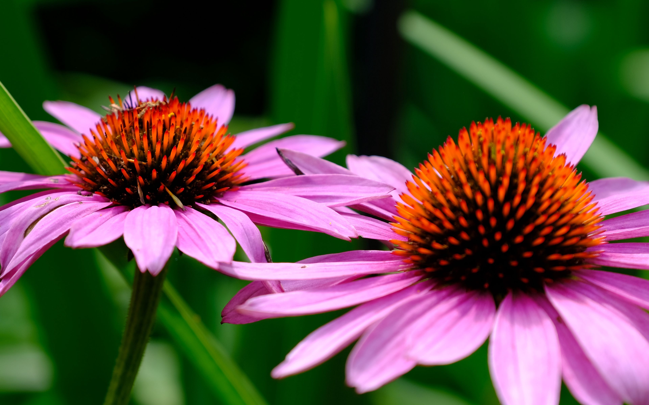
Which is nearer to the camera, would you say: pixel 208,165 or the veined petal near 308,270? Tell me briefly. -> The veined petal near 308,270 sits closer.
Which is nearer to the camera, would you say: pixel 445,154 or pixel 605,332? Tell me briefly. -> Pixel 605,332 sits closer.
Is the orange spiky center cone near 497,211 nearer than 70 millimeters to the camera or not? -> no
How long would a straight line from the veined petal near 308,270 to pixel 208,165 be? Tell me briefly. -> Close to 37 millimeters.
How far back from the lens is pixel 89,183? Tell me briefly. -> About 164 millimeters from the camera.
Give me the depth of the green stem near 135,336. Tell me briefly. -> I'd say 152 millimeters.
Measure how far pixel 445,154 and the green stem near 135,336 are from each other. Tell me briefly. -> Estimated: 65 millimeters.
